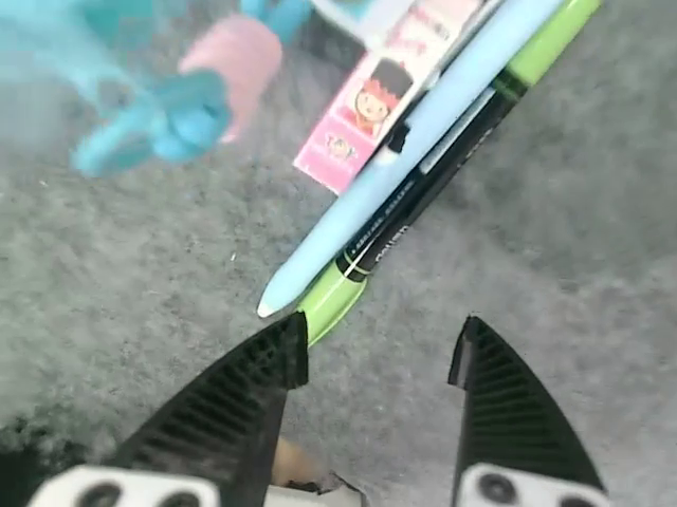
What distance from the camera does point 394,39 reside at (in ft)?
0.376

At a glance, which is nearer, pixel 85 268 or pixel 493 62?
pixel 493 62

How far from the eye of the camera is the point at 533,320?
166mm

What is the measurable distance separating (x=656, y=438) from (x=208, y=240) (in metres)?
0.190

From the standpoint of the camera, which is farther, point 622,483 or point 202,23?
point 622,483

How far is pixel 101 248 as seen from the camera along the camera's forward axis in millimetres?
161

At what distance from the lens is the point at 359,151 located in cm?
12.6

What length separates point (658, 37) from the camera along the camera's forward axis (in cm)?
12.3

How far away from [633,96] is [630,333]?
0.269ft

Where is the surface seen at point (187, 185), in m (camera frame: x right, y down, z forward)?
(-0.050, -0.021, 0.149)

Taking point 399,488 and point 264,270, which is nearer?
point 264,270

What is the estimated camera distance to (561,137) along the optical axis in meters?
0.136

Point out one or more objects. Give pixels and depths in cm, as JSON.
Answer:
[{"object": "pink printed card", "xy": [386, 95], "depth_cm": 12.0}, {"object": "light blue pen", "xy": [445, 111], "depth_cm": 12.7}]

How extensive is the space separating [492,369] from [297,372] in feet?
0.151

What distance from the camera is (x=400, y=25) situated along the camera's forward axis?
11.4 centimetres

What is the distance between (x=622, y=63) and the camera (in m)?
0.127

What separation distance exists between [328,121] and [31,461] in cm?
19.1

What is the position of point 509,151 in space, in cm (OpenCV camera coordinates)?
(4.7, -3.0, 13.9)
